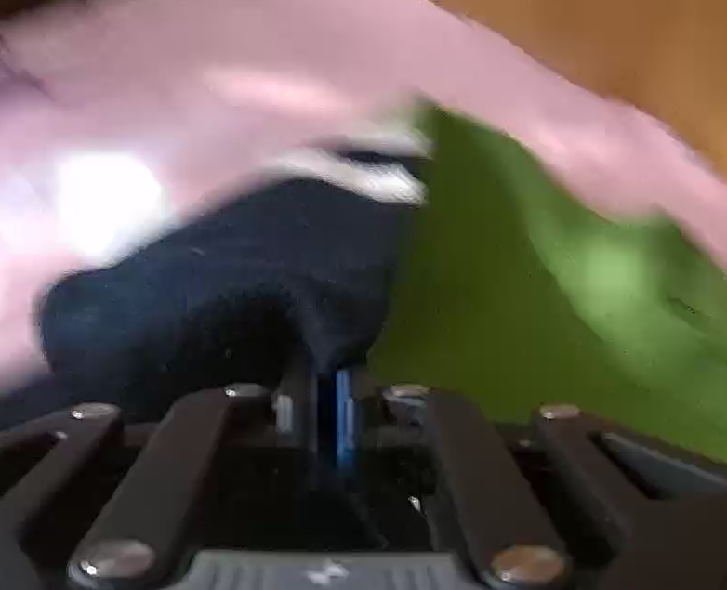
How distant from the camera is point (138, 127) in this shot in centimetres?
41.4

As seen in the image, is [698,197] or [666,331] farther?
[698,197]

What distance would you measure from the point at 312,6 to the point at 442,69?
0.393 feet

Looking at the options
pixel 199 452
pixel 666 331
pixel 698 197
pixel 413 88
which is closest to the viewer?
pixel 199 452

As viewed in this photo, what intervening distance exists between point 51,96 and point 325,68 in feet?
0.620

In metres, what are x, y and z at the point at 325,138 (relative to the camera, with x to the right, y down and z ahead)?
(-0.021, -0.088, 0.399)

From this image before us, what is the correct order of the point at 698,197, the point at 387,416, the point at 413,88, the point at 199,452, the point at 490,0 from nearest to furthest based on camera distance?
the point at 199,452, the point at 387,416, the point at 698,197, the point at 413,88, the point at 490,0

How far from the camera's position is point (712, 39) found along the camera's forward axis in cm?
36.4

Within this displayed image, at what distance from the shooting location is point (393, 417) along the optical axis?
103mm

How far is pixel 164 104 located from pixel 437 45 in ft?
0.603

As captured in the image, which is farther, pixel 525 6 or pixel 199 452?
pixel 525 6

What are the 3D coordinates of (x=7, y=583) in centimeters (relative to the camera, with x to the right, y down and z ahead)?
(-3.0, 2.6, 5.4)

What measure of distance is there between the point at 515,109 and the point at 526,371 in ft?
0.605

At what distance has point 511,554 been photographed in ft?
0.204

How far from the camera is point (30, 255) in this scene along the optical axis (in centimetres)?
35.8

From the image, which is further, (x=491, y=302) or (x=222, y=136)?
(x=222, y=136)

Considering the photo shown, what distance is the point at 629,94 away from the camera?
441 millimetres

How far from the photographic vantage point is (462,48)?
452 mm

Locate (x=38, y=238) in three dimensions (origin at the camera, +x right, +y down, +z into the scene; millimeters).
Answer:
(-179, -28, 367)

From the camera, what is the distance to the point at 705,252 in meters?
0.329

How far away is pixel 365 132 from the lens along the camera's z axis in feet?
1.313

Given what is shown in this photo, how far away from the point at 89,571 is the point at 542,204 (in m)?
0.320
